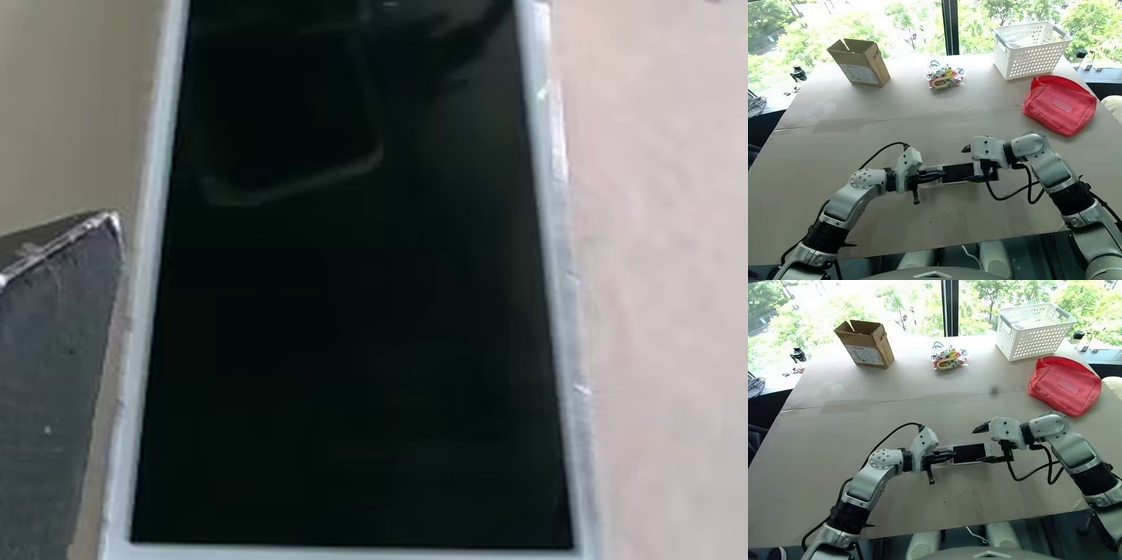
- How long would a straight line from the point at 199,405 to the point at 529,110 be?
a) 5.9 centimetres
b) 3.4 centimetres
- a)
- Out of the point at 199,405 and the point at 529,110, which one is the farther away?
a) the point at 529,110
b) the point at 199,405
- a)
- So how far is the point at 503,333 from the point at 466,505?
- 2.1 centimetres
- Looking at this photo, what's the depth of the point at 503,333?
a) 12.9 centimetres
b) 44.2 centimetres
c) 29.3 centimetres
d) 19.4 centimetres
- a)
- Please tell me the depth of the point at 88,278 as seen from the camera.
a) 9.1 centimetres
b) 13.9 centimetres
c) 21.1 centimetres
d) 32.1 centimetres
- a)
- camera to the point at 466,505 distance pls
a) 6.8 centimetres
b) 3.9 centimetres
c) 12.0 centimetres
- c)
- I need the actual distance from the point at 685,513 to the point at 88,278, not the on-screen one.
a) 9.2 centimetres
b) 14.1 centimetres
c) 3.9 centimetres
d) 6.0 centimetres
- a)
